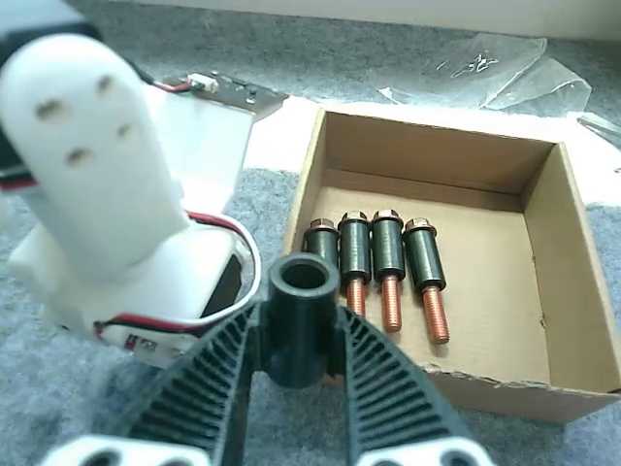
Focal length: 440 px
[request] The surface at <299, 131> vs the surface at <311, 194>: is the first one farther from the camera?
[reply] Yes
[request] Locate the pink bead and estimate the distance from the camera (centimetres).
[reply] Not in view
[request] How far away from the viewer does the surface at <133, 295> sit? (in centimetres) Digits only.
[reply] 13.6
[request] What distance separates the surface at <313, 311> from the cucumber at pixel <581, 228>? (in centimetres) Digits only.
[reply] Cucumber not visible
